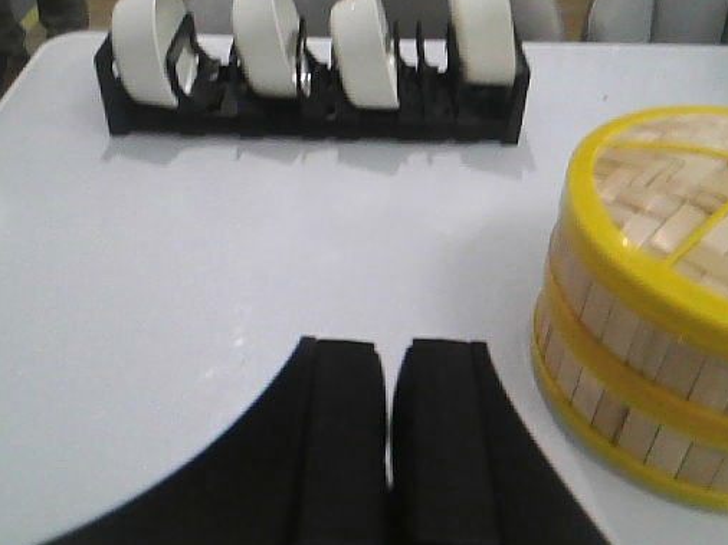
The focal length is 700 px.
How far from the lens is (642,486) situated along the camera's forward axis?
0.427 meters

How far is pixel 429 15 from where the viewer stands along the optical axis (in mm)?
933

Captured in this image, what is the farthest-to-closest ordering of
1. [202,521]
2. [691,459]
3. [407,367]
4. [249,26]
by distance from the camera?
[249,26]
[691,459]
[407,367]
[202,521]

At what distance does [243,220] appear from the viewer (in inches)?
23.74

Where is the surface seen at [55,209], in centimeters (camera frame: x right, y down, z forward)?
(-26.0, -5.4, 60.9)

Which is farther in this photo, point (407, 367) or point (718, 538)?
point (718, 538)

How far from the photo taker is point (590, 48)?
2.798 feet

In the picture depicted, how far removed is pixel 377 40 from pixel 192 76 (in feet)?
0.677

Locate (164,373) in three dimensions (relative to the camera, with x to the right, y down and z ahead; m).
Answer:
(-0.133, 0.067, 0.482)

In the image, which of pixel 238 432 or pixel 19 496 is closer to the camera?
pixel 238 432

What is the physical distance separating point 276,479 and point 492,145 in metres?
0.648

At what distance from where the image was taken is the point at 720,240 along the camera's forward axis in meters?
0.358

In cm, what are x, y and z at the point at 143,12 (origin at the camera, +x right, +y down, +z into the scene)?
(-20.1, -23.7, 64.1)

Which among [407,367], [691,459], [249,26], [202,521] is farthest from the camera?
[249,26]

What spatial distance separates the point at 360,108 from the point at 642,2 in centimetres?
48.4

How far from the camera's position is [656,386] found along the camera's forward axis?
1.252 ft

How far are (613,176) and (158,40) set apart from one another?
0.438 meters

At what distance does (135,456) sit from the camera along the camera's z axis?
17.17 inches

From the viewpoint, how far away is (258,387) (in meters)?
0.476

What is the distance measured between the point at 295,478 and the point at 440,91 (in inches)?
27.07

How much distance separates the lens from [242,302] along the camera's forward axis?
1.747 ft

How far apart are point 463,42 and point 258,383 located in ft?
1.220
